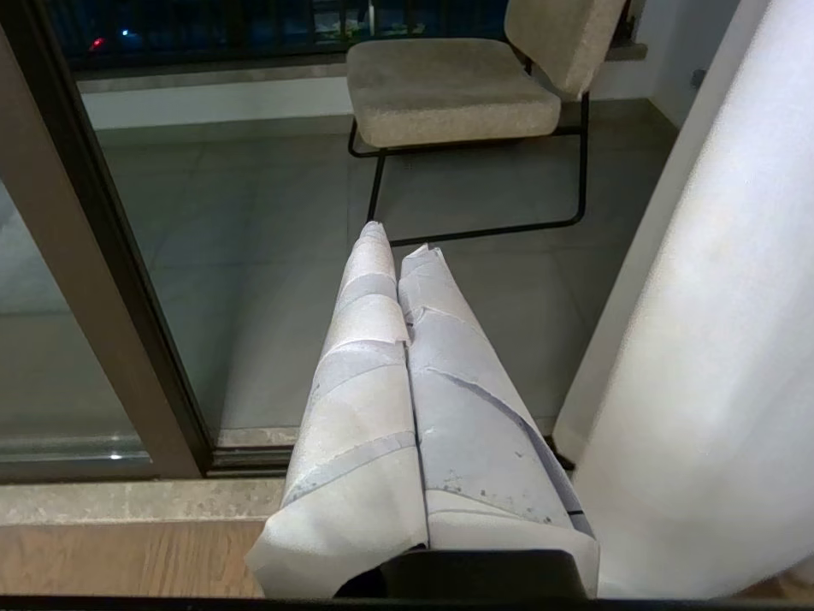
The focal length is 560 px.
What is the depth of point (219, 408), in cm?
129.5
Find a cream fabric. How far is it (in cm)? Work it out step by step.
Pixel: (439, 90)
Opposite edges: (350, 96), (536, 82)
Size in pixels = √((536 − 350)² + (96 − 82)²) = 187 px
Real size ≈ 52.0 cm
Depth = focal length × real size ÷ size in pixels = 560 × 52.0 ÷ 187 = 155.7 cm
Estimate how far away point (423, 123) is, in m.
1.427
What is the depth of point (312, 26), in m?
2.125
